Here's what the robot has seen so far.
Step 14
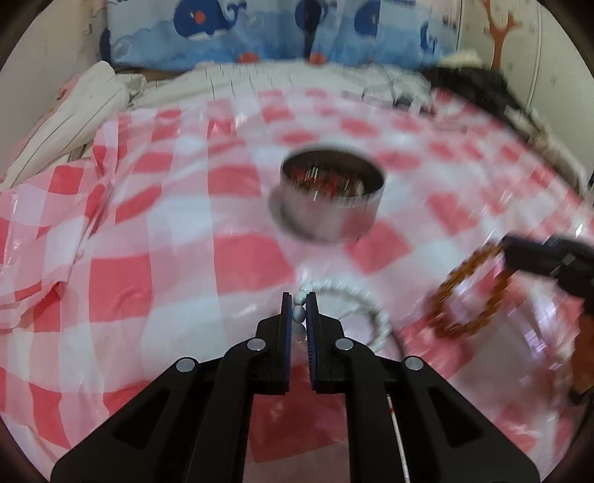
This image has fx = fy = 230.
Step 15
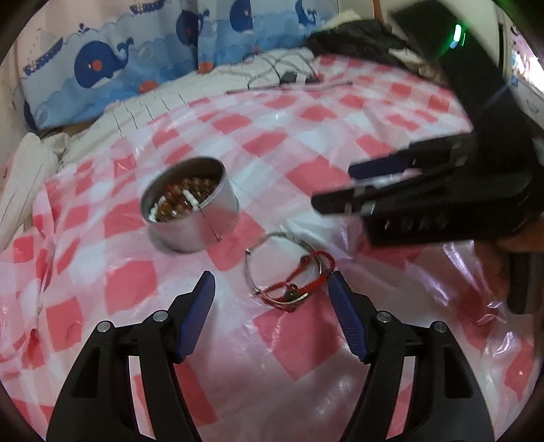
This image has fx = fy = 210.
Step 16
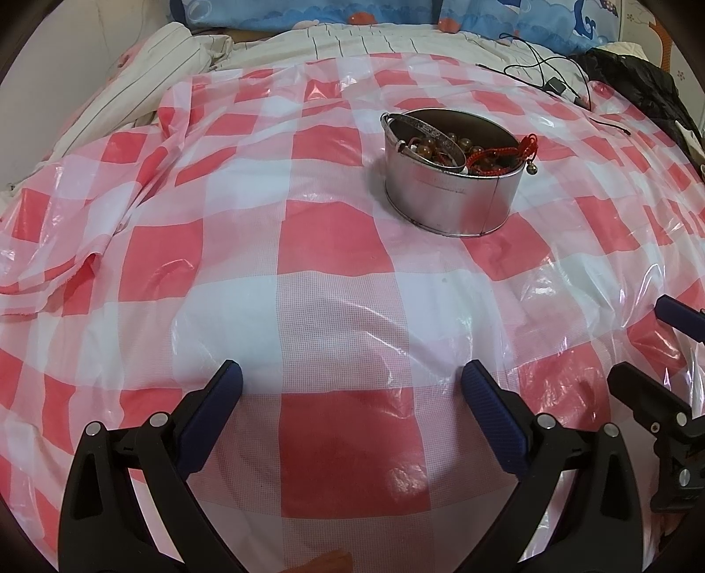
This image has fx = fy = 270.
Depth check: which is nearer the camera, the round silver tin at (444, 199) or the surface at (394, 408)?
The surface at (394, 408)
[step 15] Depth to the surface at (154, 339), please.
Approx. 0.060 metres
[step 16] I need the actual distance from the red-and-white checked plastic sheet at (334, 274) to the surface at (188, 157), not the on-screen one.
Approx. 0.222 metres
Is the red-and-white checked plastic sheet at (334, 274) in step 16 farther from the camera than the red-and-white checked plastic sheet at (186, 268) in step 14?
No
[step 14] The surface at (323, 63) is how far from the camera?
Approx. 0.655 metres
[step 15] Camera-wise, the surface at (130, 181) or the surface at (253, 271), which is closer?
The surface at (253, 271)
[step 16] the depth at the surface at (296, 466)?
Approx. 0.087 metres
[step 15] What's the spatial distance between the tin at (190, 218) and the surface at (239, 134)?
Approx. 0.198 metres
